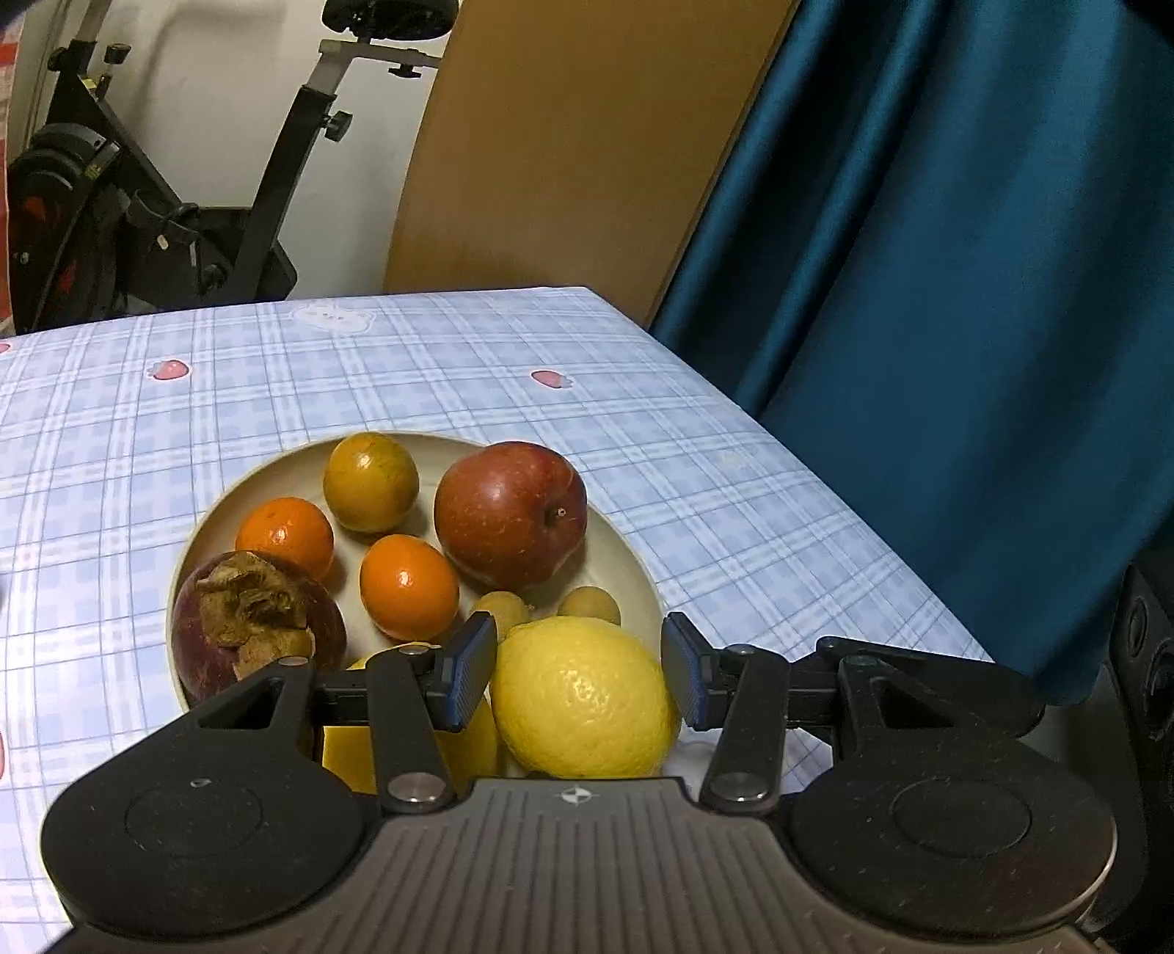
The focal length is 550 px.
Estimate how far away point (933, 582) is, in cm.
41.9
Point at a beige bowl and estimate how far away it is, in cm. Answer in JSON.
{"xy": [605, 561], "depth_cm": 25.4}
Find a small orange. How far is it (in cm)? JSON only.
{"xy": [409, 591], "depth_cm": 18.2}
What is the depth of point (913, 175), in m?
0.343
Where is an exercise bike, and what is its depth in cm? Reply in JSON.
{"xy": [140, 263], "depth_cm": 74.6}
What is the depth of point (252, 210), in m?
0.735
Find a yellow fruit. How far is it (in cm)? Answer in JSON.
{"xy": [373, 478], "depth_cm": 21.0}
